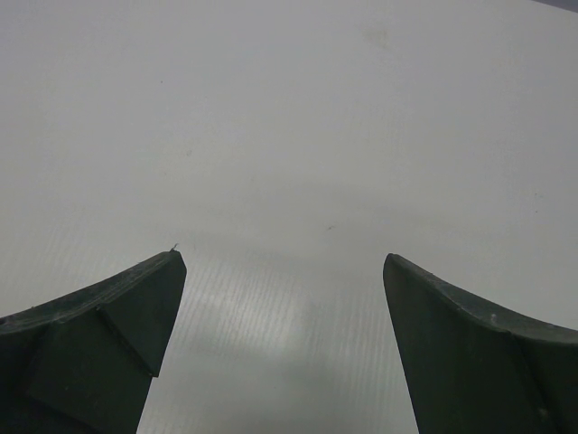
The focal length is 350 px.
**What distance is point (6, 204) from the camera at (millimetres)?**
Point (6, 204) has a depth from the camera of 247 mm.

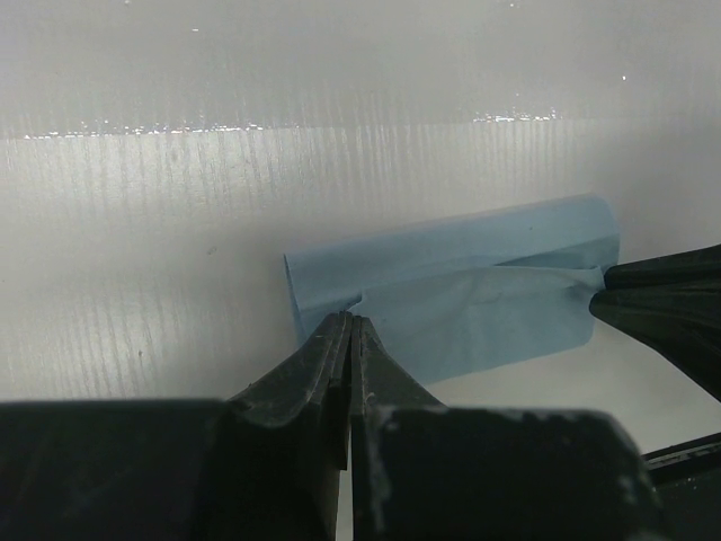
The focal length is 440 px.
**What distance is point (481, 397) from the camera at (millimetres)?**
Point (481, 397) has a depth from the camera of 193 mm.

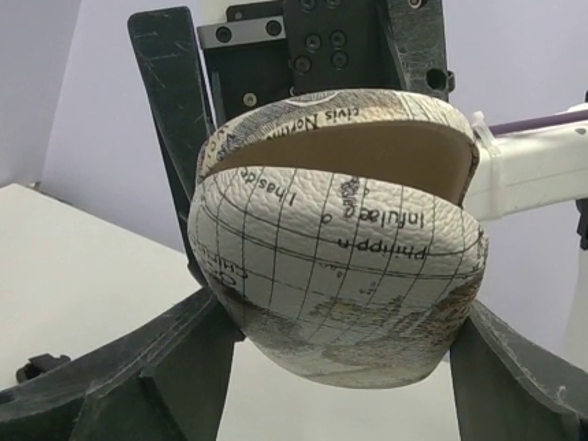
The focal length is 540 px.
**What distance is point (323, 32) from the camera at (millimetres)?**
Point (323, 32) has a depth from the camera of 210 mm.

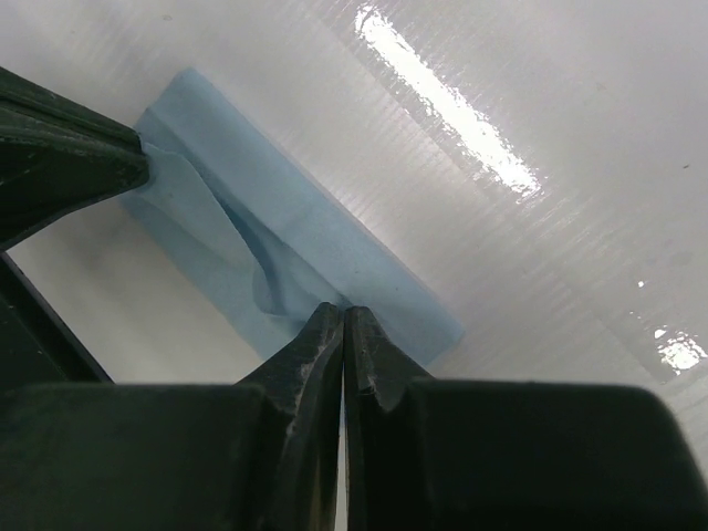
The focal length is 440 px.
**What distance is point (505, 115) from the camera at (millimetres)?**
Point (505, 115) has a depth from the camera of 137 mm.

